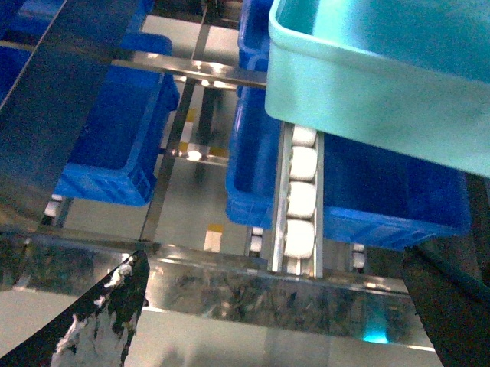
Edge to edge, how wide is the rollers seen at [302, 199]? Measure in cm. Something like 2.3 centimeters.
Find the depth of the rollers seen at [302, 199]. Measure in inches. That's 10.4 inches.
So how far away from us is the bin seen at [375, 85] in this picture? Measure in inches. Depth: 8.5 inches.
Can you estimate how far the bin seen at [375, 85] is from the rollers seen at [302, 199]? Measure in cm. 10.4 centimeters
